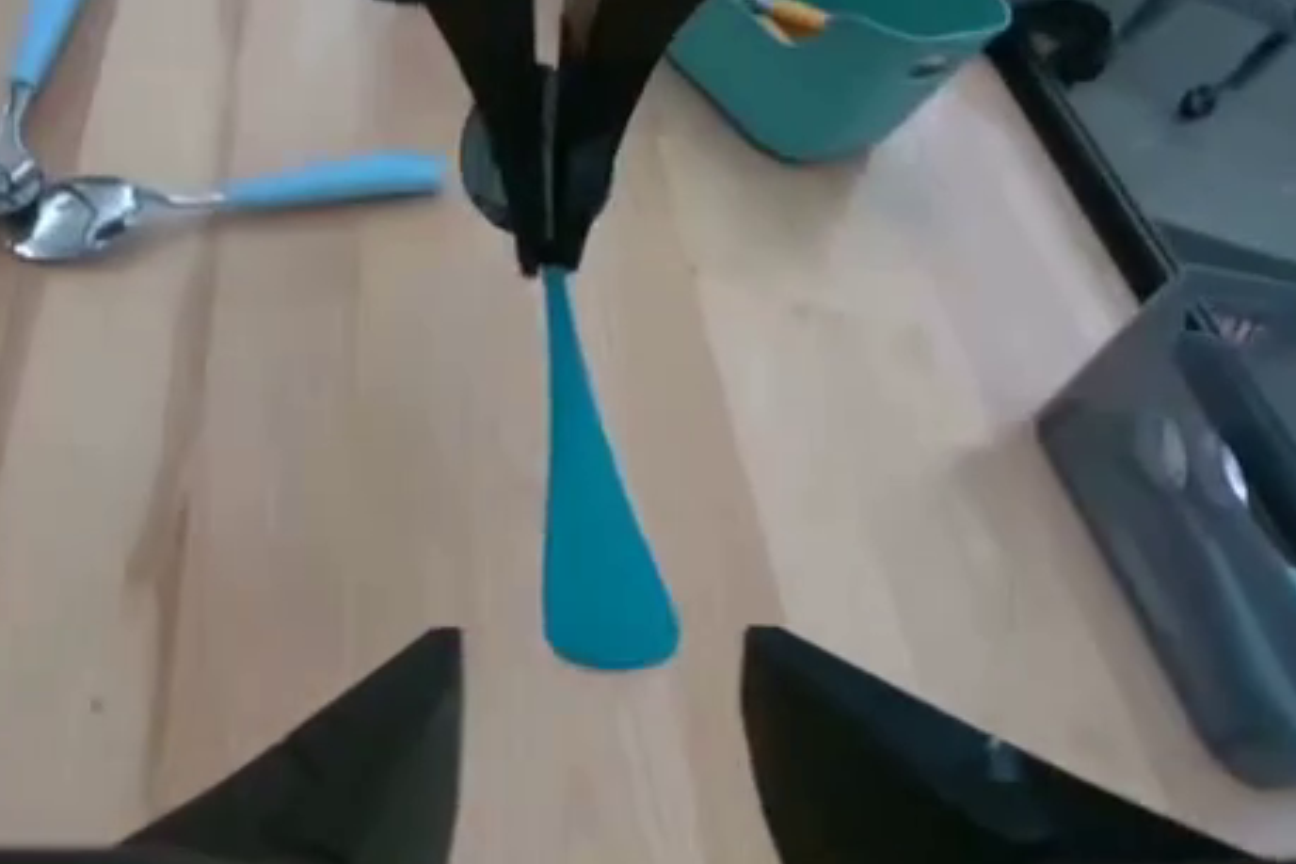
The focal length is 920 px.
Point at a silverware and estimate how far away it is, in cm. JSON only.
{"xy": [91, 207], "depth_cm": 28.1}
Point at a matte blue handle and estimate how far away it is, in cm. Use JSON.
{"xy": [368, 176], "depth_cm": 33.1}
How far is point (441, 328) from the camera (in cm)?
31.3
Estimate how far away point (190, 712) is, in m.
0.218
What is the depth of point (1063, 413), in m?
0.395
